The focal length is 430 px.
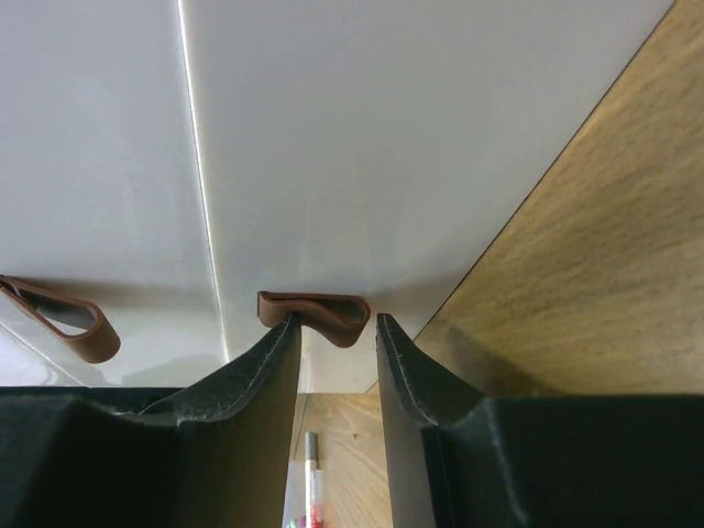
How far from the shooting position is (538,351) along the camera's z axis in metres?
0.096

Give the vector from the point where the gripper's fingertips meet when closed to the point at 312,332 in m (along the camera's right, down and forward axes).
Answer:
(-0.010, 0.006, 0.016)

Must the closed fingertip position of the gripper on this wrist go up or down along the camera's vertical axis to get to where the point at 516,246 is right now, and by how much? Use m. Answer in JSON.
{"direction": "up", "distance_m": 0.024}

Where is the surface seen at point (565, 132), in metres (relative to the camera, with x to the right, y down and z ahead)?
(0.042, -0.027, 0.085)

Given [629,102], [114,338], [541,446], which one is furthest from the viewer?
[114,338]

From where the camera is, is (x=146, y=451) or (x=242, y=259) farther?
(x=242, y=259)

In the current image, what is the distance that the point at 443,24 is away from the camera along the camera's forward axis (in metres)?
0.065

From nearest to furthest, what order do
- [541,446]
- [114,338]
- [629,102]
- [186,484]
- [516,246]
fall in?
1. [541,446]
2. [186,484]
3. [629,102]
4. [516,246]
5. [114,338]

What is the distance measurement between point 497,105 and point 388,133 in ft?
0.067

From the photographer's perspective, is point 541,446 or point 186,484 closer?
point 541,446

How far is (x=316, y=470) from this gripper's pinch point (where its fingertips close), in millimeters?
342

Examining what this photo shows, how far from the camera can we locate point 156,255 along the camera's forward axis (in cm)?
11.5

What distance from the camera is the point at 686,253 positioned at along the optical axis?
0.062m

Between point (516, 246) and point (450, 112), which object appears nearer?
point (450, 112)

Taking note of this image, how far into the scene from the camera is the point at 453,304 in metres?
0.142

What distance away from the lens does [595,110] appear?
0.266ft

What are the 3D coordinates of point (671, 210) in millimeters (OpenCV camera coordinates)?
(48, -9, 65)

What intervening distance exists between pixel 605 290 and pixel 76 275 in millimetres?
133

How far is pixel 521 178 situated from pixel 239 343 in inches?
4.83

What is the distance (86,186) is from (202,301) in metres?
0.056

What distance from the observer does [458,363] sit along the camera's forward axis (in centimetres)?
13.6

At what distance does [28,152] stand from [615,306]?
11.4 centimetres

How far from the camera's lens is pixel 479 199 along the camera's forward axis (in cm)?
10.1

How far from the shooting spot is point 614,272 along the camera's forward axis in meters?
0.076

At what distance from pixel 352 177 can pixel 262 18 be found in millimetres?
37

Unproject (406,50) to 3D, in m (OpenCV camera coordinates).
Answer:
(0.008, -0.035, 0.069)

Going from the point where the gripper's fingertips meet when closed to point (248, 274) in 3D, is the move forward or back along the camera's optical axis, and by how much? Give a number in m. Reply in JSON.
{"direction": "back", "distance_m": 0.023}
